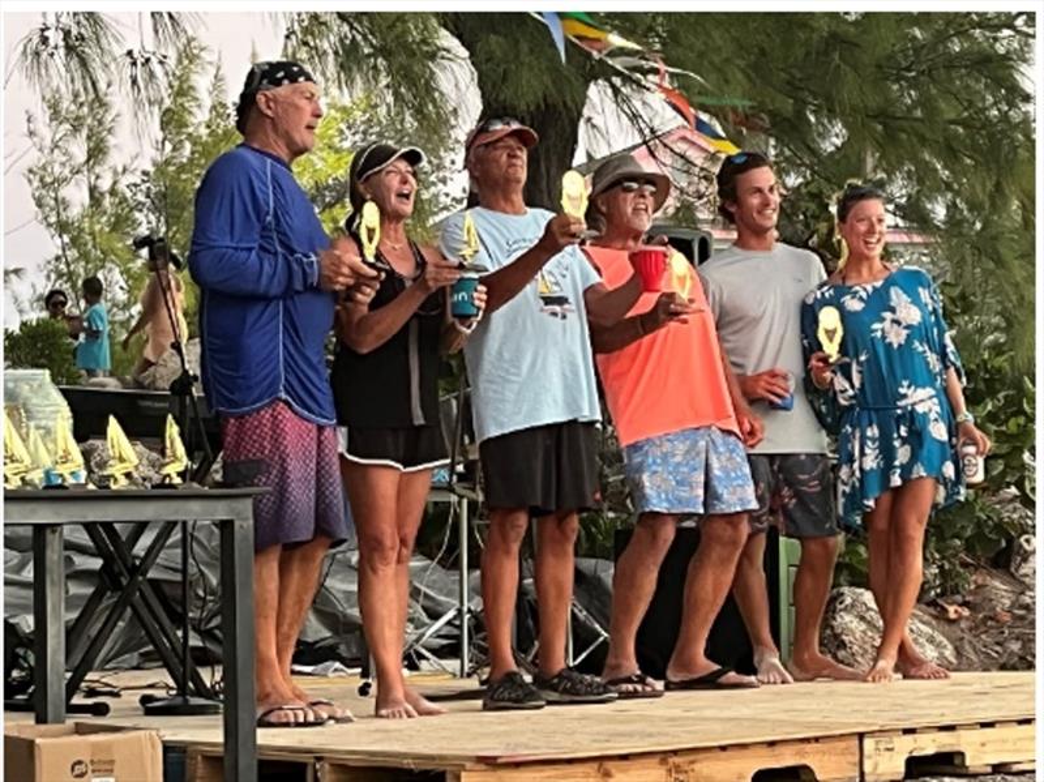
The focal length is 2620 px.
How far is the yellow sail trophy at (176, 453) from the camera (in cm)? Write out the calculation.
Edge pixels: (172, 415), (164, 484)
Physical size ~ 15.0 cm
Apparent size = sqrt((172 - 164)**2 + (484 - 415)**2) = 69 px
Distance = focal length * physical size / apparent size = 2620 * 15.0 / 69 = 569.6 cm
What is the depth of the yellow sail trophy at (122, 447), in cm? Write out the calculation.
Edge pixels: (116, 418), (111, 488)
Physical size ~ 15.1 cm
Apparent size = sqrt((116 - 111)**2 + (488 - 418)**2) = 70 px
Distance = focal length * physical size / apparent size = 2620 * 15.1 / 70 = 565.2 cm
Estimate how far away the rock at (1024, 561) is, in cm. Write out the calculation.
Edge pixels: (1030, 533), (1029, 588)
Physical size ~ 24.1 cm
Apparent size = sqrt((1030 - 1029)**2 + (588 - 533)**2) = 55 px
Distance = focal length * physical size / apparent size = 2620 * 24.1 / 55 = 1148.0 cm
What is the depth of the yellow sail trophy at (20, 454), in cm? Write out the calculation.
Edge pixels: (6, 409), (6, 488)
Physical size ~ 16.5 cm
Apparent size = 488 - 409 = 79 px
Distance = focal length * physical size / apparent size = 2620 * 16.5 / 79 = 547.2 cm
